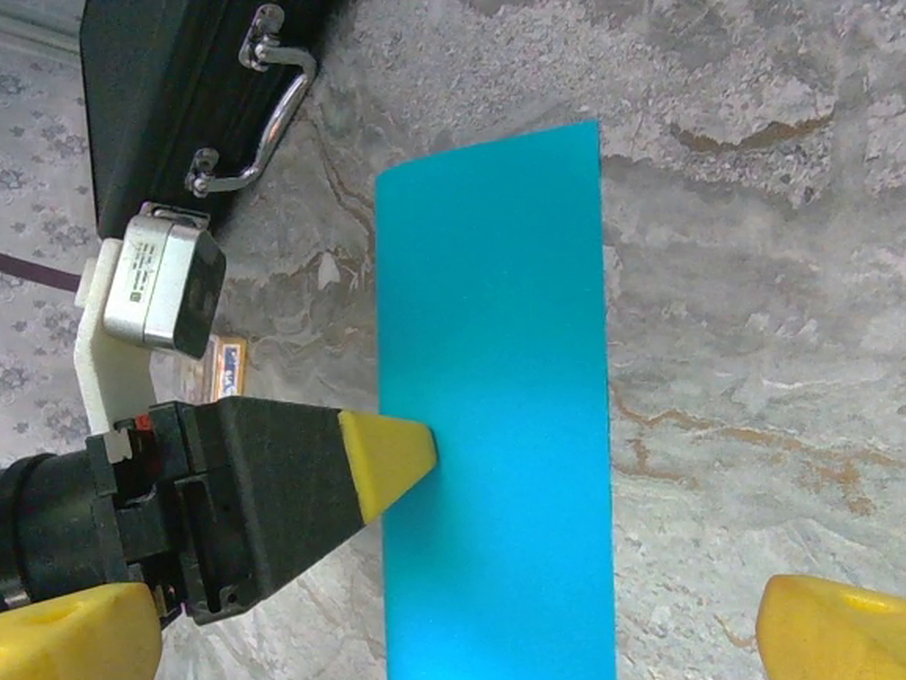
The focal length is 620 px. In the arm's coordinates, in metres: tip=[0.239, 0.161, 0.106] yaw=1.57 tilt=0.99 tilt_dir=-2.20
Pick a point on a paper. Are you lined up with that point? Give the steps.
Paper: at (498, 426)
Going straight down, the gripper lands at: (744, 532)
Offset right in the image: about -0.078 m
Offset up in the image: about 0.027 m
Image right, in the arm's axes = (cos(yaw), sin(yaw)) = (cos(1.57), sin(1.57)) = (0.001, 1.000)
Image up, in the arm's axes = (-sin(yaw), cos(yaw)) = (-1.000, 0.001)
Move = offset right * image right + offset up * image up = -0.078 * (0.001, 1.000) + 0.027 * (-1.000, 0.001) = (-0.027, -0.078) m
Target = tip + move = (0.239, 0.161) + (-0.027, -0.078) = (0.212, 0.083) m
Length of the move = sqrt((-0.027)^2 + (-0.078)^2) = 0.083 m
Lined up (within 0.02 m)? 0.083 >= 0.02, so no
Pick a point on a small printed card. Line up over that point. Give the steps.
Small printed card: at (228, 369)
Going straight down, the gripper lands at: (744, 532)
Offset right in the image: about -0.311 m
Offset up in the image: about 0.063 m
Image right, in the arm's axes = (cos(yaw), sin(yaw)) = (cos(1.57), sin(1.57)) = (0.001, 1.000)
Image up, in the arm's axes = (-sin(yaw), cos(yaw)) = (-1.000, 0.001)
Move = offset right * image right + offset up * image up = -0.311 * (0.001, 1.000) + 0.063 * (-1.000, 0.001) = (-0.063, -0.311) m
Target = tip + move = (0.239, 0.161) + (-0.063, -0.311) = (0.176, -0.150) m
Length of the move = sqrt((-0.063)^2 + (-0.311)^2) = 0.317 m
Lined up to begin with (within 0.02 m)? 0.317 >= 0.02, so no
